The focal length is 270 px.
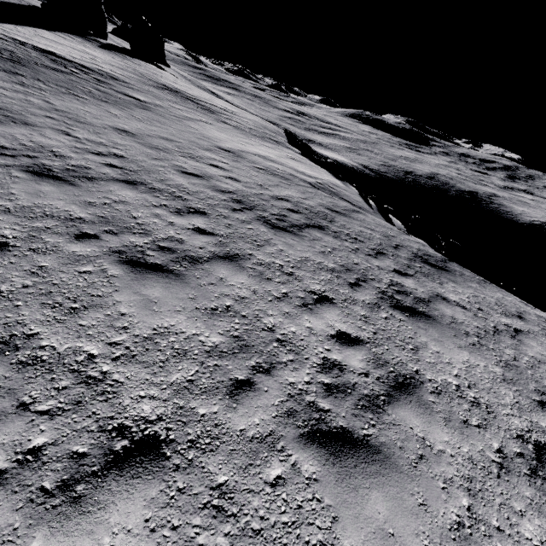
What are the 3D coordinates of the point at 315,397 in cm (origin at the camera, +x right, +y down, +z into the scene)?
(59, 175, 384)

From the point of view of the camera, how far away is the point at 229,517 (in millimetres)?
2533

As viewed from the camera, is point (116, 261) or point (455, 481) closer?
point (455, 481)

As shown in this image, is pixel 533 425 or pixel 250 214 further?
pixel 250 214

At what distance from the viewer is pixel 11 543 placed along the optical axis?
2049mm

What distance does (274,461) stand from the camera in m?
3.03

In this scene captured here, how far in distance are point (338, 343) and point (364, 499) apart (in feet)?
7.39

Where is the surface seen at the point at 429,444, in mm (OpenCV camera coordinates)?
(2145, 2355, 3740)

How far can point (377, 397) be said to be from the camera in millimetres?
4164

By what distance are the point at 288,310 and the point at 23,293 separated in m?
4.05

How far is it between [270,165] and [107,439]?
13.6 meters

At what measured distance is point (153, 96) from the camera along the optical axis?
19422mm

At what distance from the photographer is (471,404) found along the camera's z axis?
4617 millimetres

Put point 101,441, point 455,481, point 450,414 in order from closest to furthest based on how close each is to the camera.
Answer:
point 101,441 < point 455,481 < point 450,414

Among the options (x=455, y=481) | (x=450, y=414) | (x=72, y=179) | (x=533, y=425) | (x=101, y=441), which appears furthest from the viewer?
(x=72, y=179)

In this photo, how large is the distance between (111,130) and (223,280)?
9625 millimetres

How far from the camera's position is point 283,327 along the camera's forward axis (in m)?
4.79

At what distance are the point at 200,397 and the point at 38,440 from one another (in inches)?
60.1

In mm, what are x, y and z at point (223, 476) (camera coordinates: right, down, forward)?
(-507, 2069, 2775)

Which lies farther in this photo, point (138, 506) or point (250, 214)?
point (250, 214)

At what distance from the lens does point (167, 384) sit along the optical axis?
3365 millimetres

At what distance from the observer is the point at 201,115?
789 inches

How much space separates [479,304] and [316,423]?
23.8 feet
